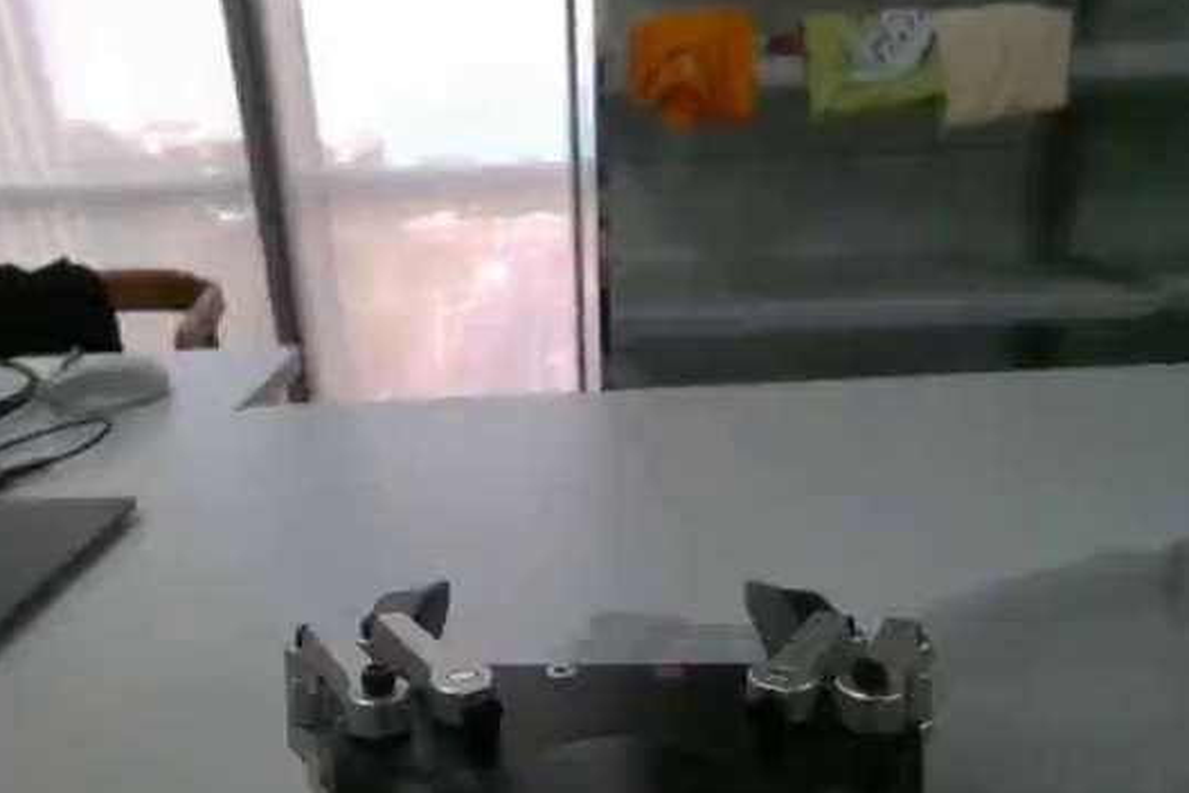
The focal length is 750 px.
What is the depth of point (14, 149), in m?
1.669
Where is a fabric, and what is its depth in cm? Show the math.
Location: (1007, 43)
Opposite edges: (944, 68), (1070, 58)
Size in pixels = sqrt((1070 - 944)^2 + (68 - 58)^2) = 126 px
Real size ≈ 18.7 cm
Depth = focal length * real size / size in pixels = 750 * 18.7 / 126 = 111.3 cm
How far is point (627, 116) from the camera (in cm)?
140.7
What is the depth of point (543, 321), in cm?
175.1
